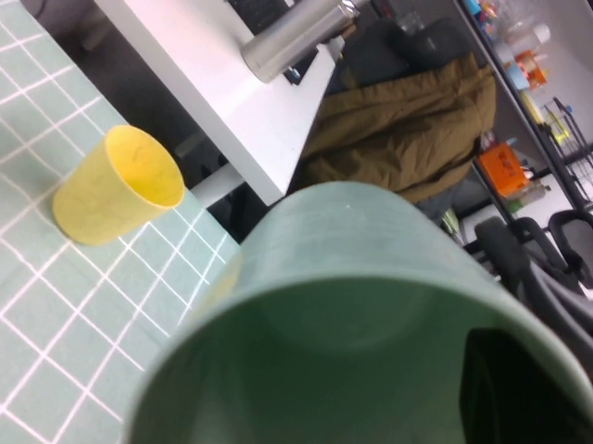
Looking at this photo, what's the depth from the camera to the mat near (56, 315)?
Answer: 40 cm
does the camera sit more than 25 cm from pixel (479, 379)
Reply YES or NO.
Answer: NO
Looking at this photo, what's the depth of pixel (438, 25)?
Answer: 156 cm
